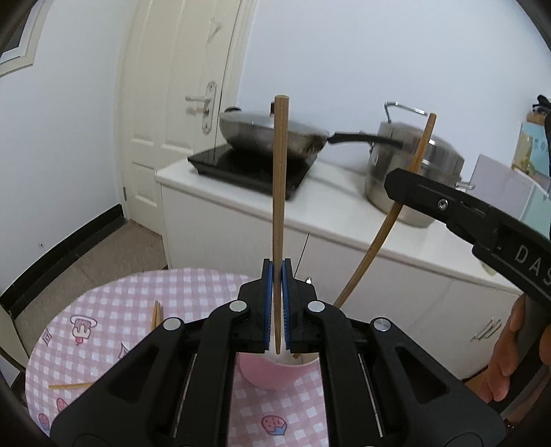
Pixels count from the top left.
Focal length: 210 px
**In the actual world, the pink cup at (x=276, y=374) is how far from the black cooktop at (x=247, y=168)? Measure in cm. Digits only.**
42.8

**Distance of the black cooktop at (x=247, y=168) from camera < 110 cm? (Y/N)**
Y

**Distance of pixel (x=398, y=313) relative to pixel (x=455, y=162)? Measure in cm. Digits only.**
41.0

**What's the z-distance of the pink cup at (x=276, y=374) from the camera? Measure in cm. Digits only.**
14.7

**Tell me the distance from the viewpoint to the brown chopstick at (x=279, y=192). Measure in cm. Digits only.**
9.0

**Which is nearer in depth, the checked tablecloth at (x=113, y=309) or the white counter at (x=337, y=220)?**
checked tablecloth

